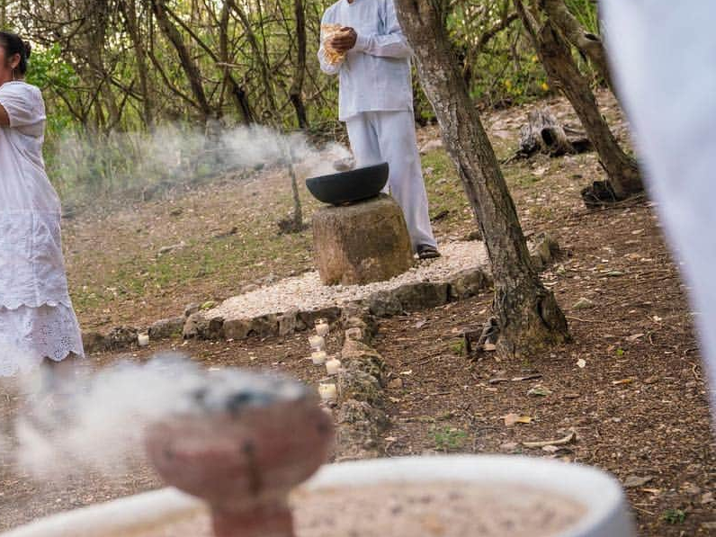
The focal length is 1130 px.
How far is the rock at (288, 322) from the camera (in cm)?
618.0
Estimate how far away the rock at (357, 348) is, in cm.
514.1
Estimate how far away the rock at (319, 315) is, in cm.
612.5
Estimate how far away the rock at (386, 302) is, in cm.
606.6
